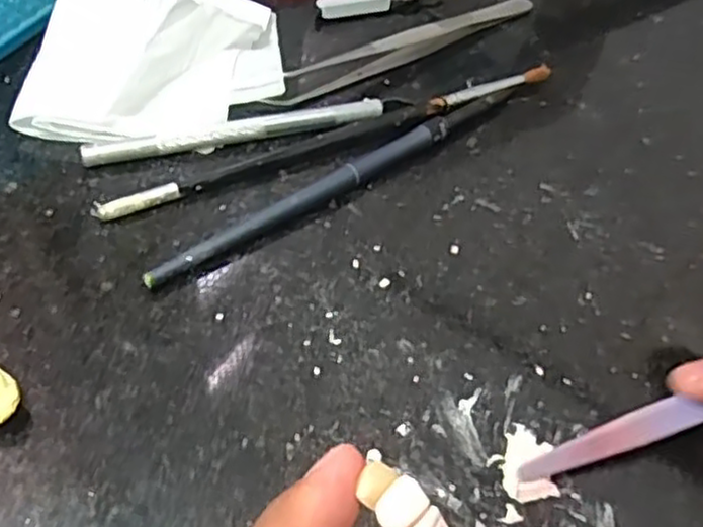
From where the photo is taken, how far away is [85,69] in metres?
0.275

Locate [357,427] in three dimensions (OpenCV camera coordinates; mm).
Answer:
(1, 47, 214)

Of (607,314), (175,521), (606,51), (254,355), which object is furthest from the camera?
(606,51)

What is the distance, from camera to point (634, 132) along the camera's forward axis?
0.999 ft

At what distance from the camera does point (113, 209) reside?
0.244m

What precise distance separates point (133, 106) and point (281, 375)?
0.120m

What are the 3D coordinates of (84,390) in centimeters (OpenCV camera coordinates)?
(-7.9, 3.8, 20.9)

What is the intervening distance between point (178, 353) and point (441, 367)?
8.1 centimetres

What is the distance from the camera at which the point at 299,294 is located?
0.238m

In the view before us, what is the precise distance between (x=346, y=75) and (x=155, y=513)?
0.619 ft

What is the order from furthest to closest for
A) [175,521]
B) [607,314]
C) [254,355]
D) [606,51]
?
[606,51] → [607,314] → [254,355] → [175,521]

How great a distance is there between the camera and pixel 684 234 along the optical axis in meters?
0.274

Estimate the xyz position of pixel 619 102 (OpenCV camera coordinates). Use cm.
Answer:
(10.9, -6.6, 31.4)

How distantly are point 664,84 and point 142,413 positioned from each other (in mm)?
252

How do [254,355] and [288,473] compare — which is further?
[254,355]

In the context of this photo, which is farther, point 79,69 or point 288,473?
point 79,69

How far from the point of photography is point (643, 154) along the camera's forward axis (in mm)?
297

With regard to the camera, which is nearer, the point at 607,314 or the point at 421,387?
the point at 421,387

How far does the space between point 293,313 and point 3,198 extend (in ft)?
0.365

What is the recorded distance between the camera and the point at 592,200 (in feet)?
0.912

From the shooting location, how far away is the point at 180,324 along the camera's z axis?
226 mm

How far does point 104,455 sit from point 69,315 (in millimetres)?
48

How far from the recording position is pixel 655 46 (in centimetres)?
34.0
